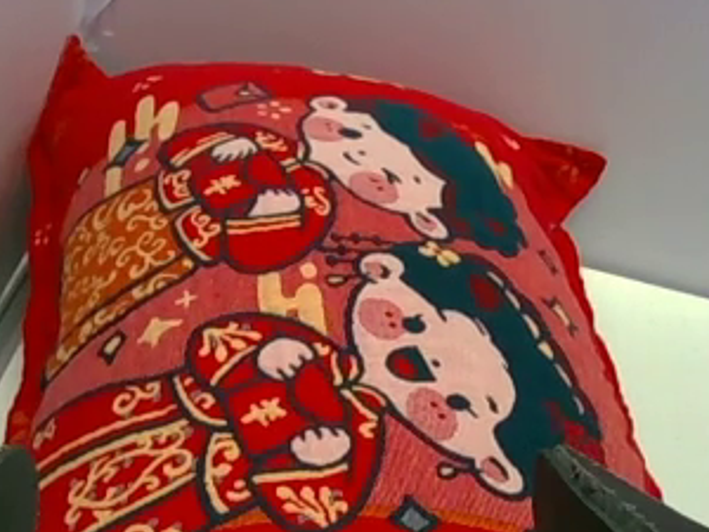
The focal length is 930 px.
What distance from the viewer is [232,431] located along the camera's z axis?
1.393 feet

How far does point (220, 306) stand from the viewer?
477 millimetres

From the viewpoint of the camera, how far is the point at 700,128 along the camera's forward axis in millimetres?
817

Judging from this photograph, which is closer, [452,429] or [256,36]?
[452,429]

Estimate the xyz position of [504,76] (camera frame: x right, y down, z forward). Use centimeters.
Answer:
(12.6, -15.8, 80.8)

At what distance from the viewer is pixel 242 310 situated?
474mm

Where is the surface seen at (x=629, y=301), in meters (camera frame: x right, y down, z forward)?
(0.262, 0.035, 0.898)

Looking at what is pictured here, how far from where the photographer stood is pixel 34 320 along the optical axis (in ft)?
2.05

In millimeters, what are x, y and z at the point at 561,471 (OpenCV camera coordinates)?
(30, 30, 133)

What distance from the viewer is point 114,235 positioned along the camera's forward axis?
21.41 inches

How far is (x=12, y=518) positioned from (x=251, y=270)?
1.188 feet

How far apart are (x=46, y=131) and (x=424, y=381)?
16.53 inches

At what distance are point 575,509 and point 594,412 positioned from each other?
1.358 feet

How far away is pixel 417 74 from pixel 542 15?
0.372 ft

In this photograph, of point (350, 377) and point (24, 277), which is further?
point (24, 277)

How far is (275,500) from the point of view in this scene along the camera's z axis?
0.40 metres

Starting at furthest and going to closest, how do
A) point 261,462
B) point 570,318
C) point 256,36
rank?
point 256,36 > point 570,318 > point 261,462

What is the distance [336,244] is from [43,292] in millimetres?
245

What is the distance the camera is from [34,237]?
693 millimetres

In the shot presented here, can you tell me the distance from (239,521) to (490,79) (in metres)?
0.52

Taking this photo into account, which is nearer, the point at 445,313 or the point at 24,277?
the point at 445,313

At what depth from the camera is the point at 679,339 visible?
87.5cm

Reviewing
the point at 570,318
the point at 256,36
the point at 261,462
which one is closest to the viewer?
the point at 261,462
